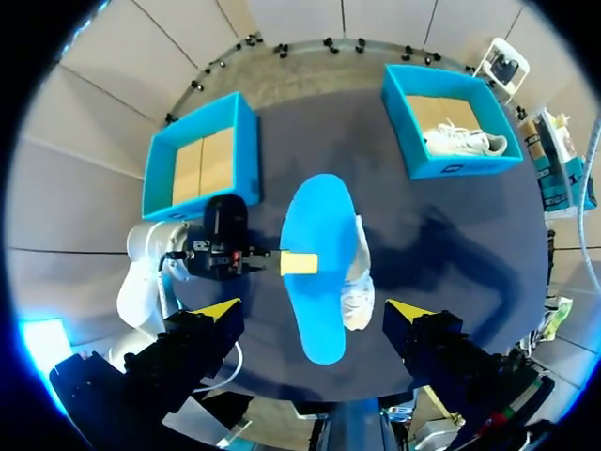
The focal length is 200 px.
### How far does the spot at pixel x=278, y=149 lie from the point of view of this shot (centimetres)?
53.1 centimetres

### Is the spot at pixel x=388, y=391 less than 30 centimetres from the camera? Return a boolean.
false

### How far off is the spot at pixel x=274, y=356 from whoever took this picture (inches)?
19.4 inches

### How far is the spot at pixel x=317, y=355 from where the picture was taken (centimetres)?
24.3 centimetres

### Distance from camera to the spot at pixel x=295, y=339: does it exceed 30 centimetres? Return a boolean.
true

